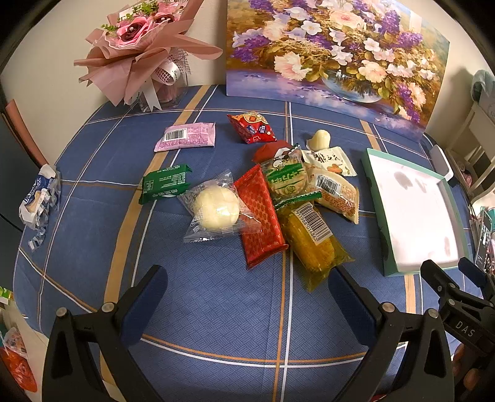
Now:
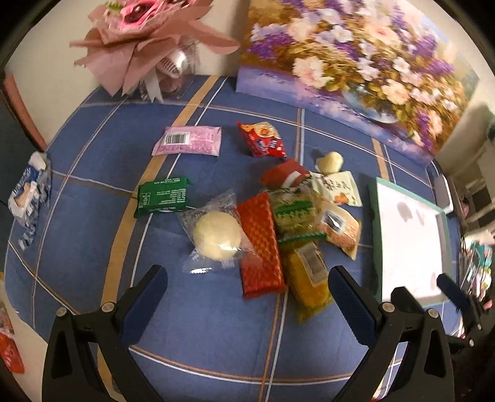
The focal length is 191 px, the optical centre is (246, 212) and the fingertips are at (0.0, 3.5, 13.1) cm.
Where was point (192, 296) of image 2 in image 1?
[195, 271]
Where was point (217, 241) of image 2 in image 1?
[215, 209]
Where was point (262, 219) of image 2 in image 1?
[256, 187]
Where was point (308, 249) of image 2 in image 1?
[305, 208]
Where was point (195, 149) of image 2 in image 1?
[192, 142]
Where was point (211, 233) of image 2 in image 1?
[209, 202]
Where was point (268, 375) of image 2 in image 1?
[282, 355]
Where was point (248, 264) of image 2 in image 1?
[248, 231]
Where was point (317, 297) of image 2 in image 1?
[323, 256]
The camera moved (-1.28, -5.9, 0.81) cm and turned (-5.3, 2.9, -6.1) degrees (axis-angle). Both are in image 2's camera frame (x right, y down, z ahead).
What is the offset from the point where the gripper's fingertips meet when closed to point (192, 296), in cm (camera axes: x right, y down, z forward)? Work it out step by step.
Match in image 1: (195, 271)
Lens distortion: too large to triangulate
Depth by eye: about 21.0 cm
Right of the camera: about -6.7 cm
Down from the camera: about 10.4 cm
From the fingertips = (right, down, depth) - fingertips = (-6.7, 10.4, 21.0) - (0.0, 3.5, 13.1) = (-6.7, 6.9, 7.9) cm
Between the fingers? no
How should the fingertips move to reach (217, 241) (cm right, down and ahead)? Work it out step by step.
Match in image 1: (215, 209)
Lens distortion: small
Corrected for the turn = (215, 209) rotated by (5.3, -2.9, 6.1) degrees = (206, 187)
Parallax in y = 187 - 241 = -54 px
Pixels from centre = 187 - 212 = -25 px
Depth = (focal length * move down - pixels from centre * move ahead) / parallax = (191 * (-5.9) - (-25) * 0.81) / (-54) = (-1126.9 - (-20.25)) / (-54) = -1106.65 / (-54) = 20.5 cm
Right of the camera = (x - centre x) * depth / focal length = (217 - 246) * 20.5 / 191 = -3.1 cm
Down from the camera = (y - centre y) * depth / focal length = (241 - 212) * 20.5 / 191 = 3.1 cm
From the fingertips = (right, down, depth) - fingertips = (-3.1, 3.1, 20.5) - (0.0, 3.5, 13.1) = (-3.1, -0.4, 7.4) cm
Between the fingers? no
